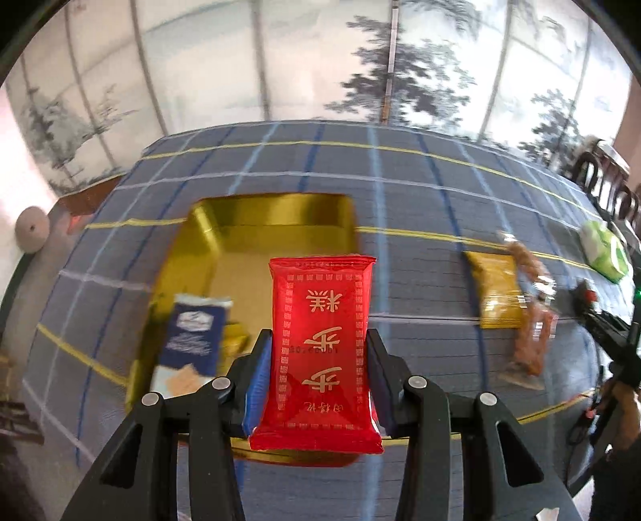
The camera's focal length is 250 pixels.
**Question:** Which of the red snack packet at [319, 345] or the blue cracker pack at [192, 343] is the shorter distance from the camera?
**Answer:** Comparing the red snack packet at [319, 345] and the blue cracker pack at [192, 343], the smaller distance from the camera belongs to the red snack packet.

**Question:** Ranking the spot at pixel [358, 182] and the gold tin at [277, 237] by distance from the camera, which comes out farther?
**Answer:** In terms of distance to the camera, between the spot at pixel [358, 182] and the gold tin at [277, 237] the larger belongs to the spot at pixel [358, 182].

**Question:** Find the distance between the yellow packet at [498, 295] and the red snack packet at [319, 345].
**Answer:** The yellow packet at [498, 295] and the red snack packet at [319, 345] sit about 216mm from each other.

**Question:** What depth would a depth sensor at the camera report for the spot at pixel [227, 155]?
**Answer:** The photo places the spot at pixel [227, 155] at a depth of 410mm.

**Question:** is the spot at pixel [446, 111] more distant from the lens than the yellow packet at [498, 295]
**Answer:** yes

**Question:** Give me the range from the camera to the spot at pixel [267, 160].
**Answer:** The spot at pixel [267, 160] has a depth from the camera of 388mm.

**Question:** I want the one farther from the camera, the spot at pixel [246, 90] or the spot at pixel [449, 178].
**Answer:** For the spot at pixel [246, 90] versus the spot at pixel [449, 178], the deeper object is the spot at pixel [246, 90].

